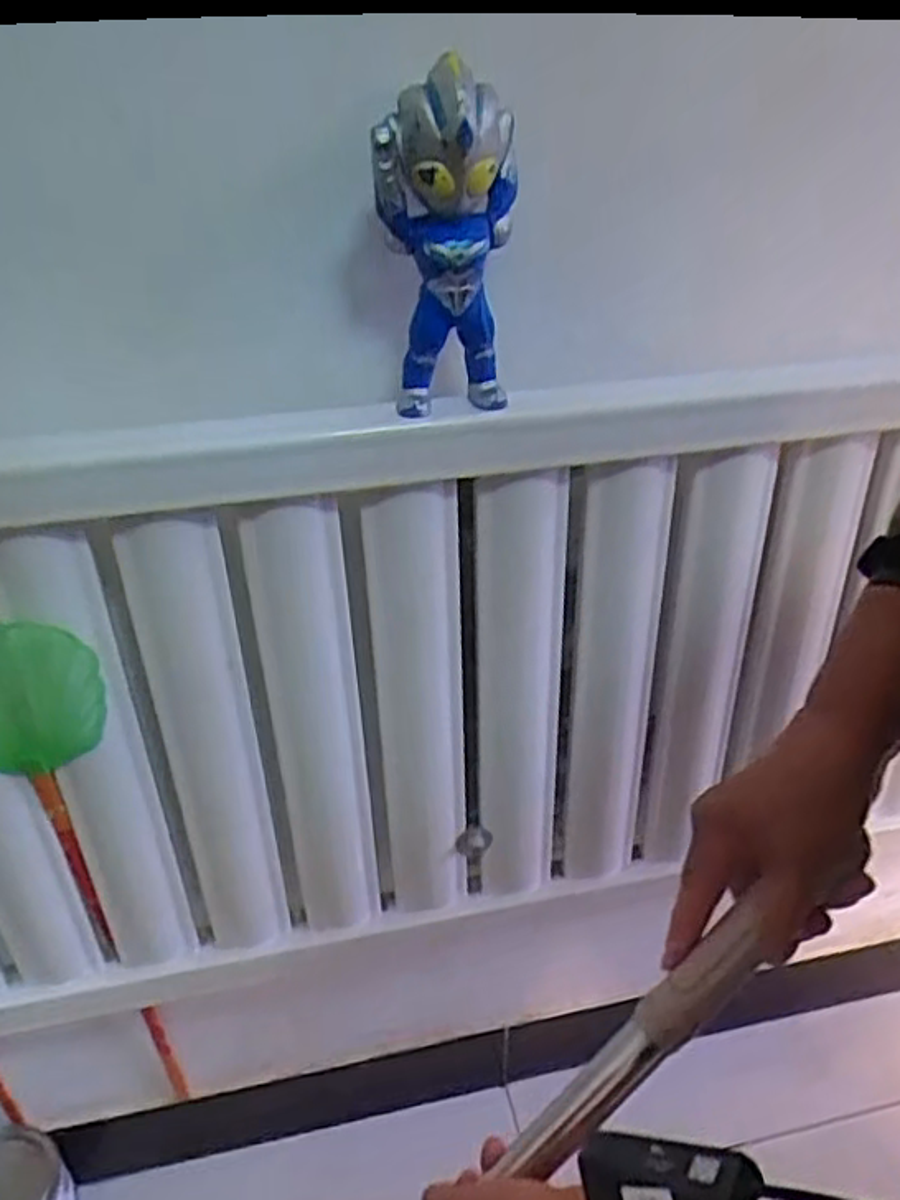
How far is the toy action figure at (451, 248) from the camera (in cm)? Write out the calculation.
Opposite edges: (446, 52), (474, 406)
True size ≈ 22.0 cm
Apparent size = √((474 − 446)² + (406 − 52)²) = 355 px
Focal length ≈ 920 px
Distance from the camera = focal length × true size / apparent size = 920 × 22.0 / 355 = 57.0 cm
